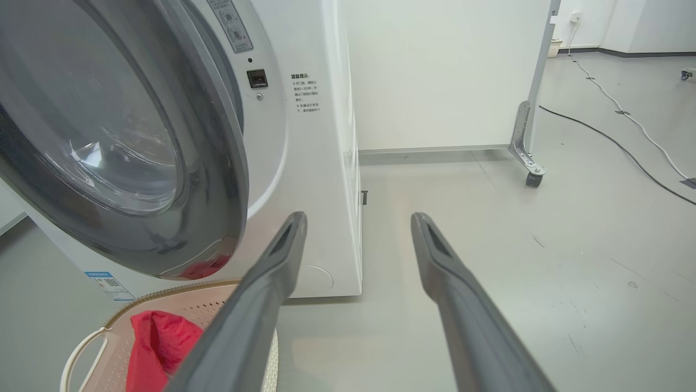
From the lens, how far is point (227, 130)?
216 mm

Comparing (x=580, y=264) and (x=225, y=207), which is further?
(x=580, y=264)

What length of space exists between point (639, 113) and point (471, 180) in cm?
109.6

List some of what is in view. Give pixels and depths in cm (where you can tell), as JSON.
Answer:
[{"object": "cable", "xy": [632, 156]}, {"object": "white wheeled panel", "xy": [478, 87], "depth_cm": 82.6}, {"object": "door", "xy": [217, 179], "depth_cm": 24.9}]

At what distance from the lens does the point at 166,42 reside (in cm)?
18.0

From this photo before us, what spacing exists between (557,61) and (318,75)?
2808 mm

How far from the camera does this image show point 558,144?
42.06 inches

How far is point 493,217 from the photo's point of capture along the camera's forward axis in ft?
2.53

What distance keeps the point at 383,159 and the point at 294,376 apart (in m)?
0.86

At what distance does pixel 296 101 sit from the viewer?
324 mm

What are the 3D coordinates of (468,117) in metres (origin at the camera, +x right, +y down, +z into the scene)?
(0.408, -0.322, 0.890)

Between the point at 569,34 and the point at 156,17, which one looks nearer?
the point at 156,17

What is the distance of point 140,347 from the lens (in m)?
0.35

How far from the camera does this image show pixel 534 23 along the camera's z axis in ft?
2.33

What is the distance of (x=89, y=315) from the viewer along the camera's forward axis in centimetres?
62.3

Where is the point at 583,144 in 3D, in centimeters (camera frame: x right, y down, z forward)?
(95.4, -28.0, 104.4)

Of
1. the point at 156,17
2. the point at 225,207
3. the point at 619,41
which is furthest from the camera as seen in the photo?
the point at 619,41

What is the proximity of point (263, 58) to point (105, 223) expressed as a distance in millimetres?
348
